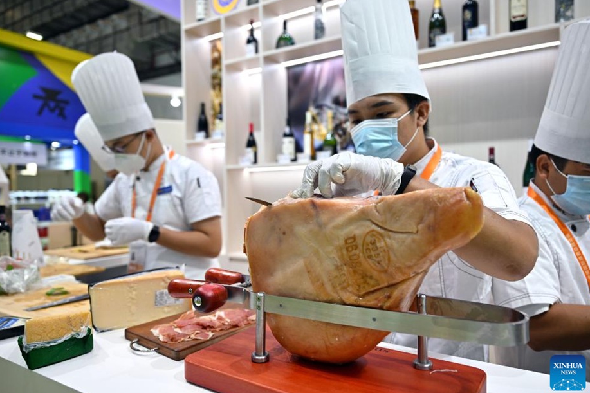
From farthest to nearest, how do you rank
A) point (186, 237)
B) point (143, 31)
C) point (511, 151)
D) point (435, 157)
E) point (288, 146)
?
point (143, 31), point (288, 146), point (511, 151), point (186, 237), point (435, 157)

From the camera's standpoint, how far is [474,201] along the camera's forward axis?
2.62 feet

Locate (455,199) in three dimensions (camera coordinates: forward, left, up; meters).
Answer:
(0.81, -0.30, -0.01)

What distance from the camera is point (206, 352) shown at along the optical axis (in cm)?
109

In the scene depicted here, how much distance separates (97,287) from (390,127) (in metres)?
1.12

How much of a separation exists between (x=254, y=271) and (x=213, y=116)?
11.9 feet

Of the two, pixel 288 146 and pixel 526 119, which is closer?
pixel 526 119

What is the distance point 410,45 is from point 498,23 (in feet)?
5.05

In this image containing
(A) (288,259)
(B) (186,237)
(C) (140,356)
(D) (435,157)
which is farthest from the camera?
(B) (186,237)

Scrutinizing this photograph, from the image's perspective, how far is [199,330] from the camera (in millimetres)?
1303

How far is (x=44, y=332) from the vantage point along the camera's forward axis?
1.18m

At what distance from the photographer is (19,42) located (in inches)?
273

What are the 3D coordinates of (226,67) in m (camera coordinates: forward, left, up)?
(4.04, 0.63, 1.20)

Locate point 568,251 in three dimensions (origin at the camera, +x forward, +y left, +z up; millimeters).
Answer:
(1598, -1001, -200)

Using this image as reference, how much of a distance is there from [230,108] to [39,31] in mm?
7795

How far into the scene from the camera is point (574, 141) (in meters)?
1.53

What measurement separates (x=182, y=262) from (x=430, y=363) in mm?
1982

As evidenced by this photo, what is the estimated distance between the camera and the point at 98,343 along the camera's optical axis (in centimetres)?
132

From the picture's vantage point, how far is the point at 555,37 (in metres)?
2.69

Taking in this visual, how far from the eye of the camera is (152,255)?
2.72 metres

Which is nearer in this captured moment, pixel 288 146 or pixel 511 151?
pixel 511 151

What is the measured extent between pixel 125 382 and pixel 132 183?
205cm

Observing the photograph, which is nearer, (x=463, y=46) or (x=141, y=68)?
(x=463, y=46)
